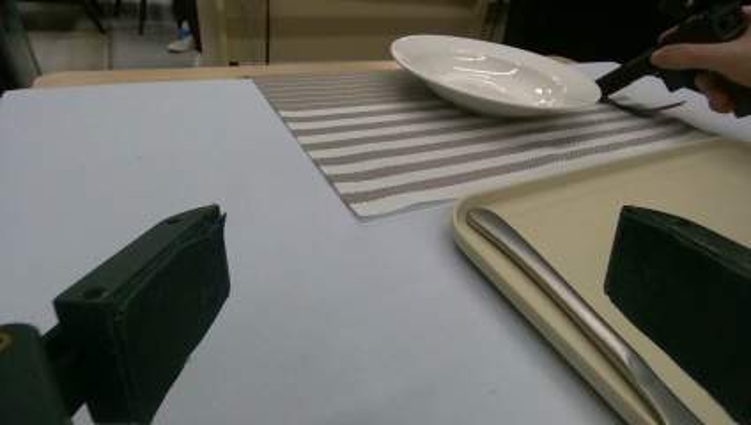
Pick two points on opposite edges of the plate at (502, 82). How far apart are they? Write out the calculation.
True size ≈ 18.6 cm
Opposite edges: (398, 61), (596, 100)
Apparent size = √((596 - 398)² + (100 - 61)²) = 202 px
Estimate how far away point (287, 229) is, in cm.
20.7
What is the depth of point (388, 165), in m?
0.274
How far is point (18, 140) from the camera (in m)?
0.242
